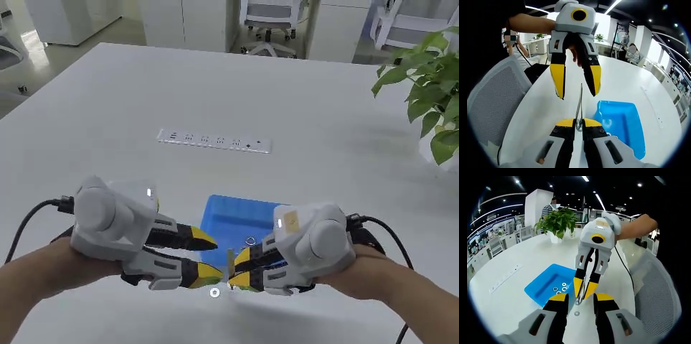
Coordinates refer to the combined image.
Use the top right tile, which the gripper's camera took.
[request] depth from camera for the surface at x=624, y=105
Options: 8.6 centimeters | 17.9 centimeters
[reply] 17.9 centimeters
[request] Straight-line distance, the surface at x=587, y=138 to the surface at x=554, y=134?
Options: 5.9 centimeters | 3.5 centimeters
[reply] 3.5 centimeters
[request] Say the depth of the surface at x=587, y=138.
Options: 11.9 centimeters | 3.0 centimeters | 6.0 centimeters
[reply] 6.0 centimeters
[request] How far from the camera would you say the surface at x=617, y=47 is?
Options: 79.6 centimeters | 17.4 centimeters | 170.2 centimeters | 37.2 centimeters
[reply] 170.2 centimeters
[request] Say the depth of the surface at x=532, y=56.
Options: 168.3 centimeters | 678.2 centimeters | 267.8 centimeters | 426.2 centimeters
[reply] 267.8 centimeters
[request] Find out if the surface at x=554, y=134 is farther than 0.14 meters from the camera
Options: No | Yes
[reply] No
